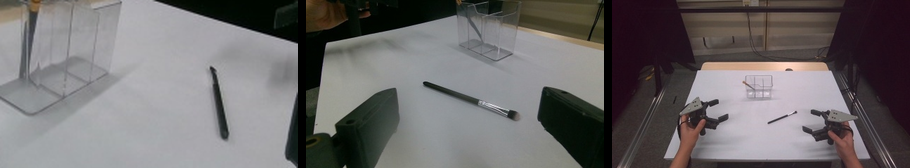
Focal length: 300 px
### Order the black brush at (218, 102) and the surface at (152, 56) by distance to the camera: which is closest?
The black brush at (218, 102).

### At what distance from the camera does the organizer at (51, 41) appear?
About 23.8 centimeters.

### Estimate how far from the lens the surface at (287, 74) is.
About 46.7 centimeters.

